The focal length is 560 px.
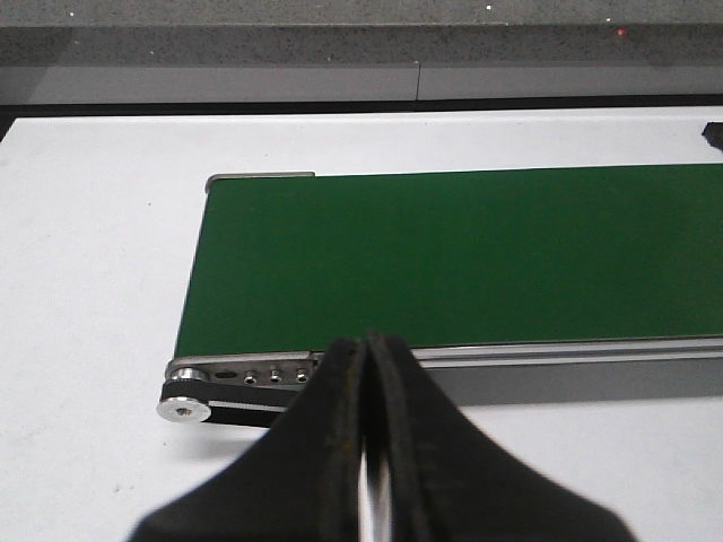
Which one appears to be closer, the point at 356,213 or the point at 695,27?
the point at 356,213

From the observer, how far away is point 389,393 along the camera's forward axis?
87 mm

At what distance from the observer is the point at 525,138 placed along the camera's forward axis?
556 millimetres

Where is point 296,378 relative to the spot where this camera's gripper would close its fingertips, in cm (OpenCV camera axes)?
(-3.6, 4.0, 19.5)

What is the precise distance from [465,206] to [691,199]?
0.160 m

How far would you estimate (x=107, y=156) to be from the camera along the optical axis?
0.531 metres

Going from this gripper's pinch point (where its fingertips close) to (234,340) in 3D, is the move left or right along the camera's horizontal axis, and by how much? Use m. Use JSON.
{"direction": "left", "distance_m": 0.072}

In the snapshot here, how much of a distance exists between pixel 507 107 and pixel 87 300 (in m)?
0.440

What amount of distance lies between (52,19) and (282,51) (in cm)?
20.8

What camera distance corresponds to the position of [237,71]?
1.791 ft

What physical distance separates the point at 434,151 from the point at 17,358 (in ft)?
1.258

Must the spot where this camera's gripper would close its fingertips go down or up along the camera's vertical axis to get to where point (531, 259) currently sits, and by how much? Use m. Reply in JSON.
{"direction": "up", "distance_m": 0.026}

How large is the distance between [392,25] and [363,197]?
0.673ft

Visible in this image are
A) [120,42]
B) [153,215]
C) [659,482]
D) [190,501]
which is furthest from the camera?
[120,42]

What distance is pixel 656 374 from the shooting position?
1.246 feet

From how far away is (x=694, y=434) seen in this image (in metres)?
0.352

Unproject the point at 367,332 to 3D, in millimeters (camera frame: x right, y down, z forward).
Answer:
(3, 49, 321)

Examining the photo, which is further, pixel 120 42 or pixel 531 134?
pixel 531 134

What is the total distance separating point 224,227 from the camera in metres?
0.377

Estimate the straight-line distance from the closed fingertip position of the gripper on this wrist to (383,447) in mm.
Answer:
25

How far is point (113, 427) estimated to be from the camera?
353 millimetres

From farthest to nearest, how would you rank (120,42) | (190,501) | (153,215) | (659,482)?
(120,42) > (153,215) > (659,482) > (190,501)

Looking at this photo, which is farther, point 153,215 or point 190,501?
point 153,215

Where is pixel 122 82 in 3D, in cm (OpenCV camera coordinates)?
(-23.6, -16.3, 55.3)

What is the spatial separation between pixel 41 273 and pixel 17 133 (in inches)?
7.87

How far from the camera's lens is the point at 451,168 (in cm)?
52.5

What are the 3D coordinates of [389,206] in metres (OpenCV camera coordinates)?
(0.019, -0.030, 0.392)
